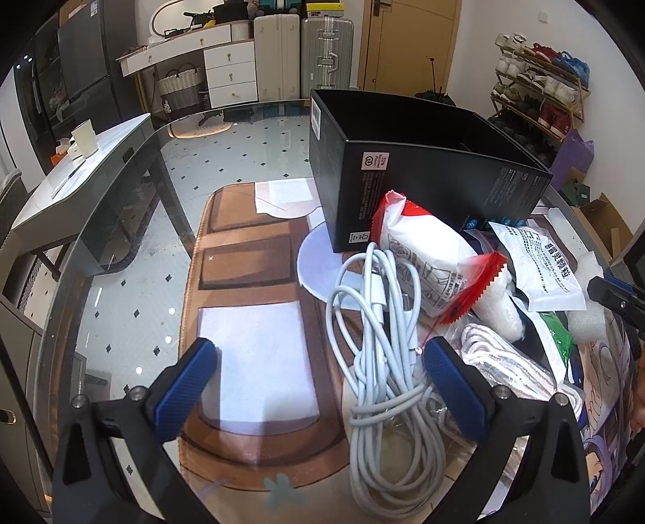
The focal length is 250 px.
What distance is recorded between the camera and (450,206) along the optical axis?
137 millimetres

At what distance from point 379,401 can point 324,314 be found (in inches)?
2.17

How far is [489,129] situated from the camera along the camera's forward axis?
17.2cm

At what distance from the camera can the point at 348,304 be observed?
5.16 inches

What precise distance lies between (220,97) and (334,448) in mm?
1903

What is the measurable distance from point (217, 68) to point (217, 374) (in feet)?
6.00

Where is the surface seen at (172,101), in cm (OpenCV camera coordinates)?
(-110.3, -123.1, 127.6)

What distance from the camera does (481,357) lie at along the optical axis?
96 mm

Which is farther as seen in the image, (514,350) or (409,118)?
(409,118)

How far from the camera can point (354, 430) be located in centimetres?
8.8

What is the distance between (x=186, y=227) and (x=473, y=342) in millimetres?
206

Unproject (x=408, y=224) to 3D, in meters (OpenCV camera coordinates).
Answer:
(0.038, -0.019, 0.101)

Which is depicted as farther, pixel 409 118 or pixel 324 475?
pixel 409 118

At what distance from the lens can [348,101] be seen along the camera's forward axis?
0.17 m

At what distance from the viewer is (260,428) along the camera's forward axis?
0.09 meters

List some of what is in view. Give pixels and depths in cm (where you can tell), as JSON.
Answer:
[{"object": "glass-topped desk", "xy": [121, 281]}, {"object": "open black cardboard box", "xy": [403, 169], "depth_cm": 11.2}, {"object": "coiled white charging cable", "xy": [383, 355]}]

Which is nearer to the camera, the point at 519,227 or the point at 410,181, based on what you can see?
the point at 410,181

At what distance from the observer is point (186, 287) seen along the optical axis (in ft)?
0.44
